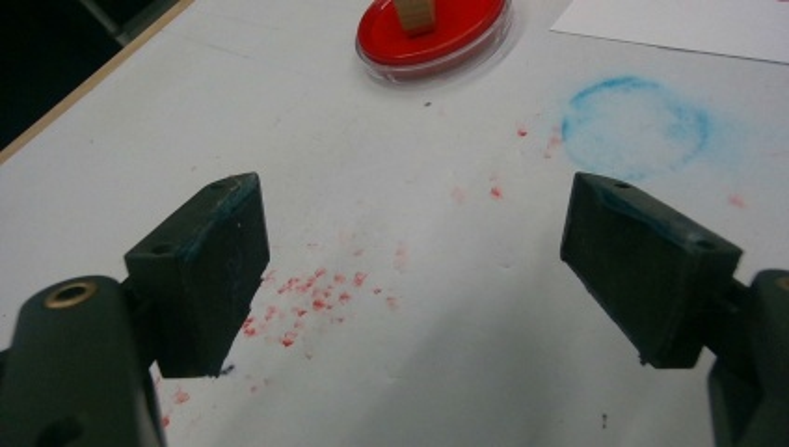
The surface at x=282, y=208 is 0 mm above the table.
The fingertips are 38 mm off the table.
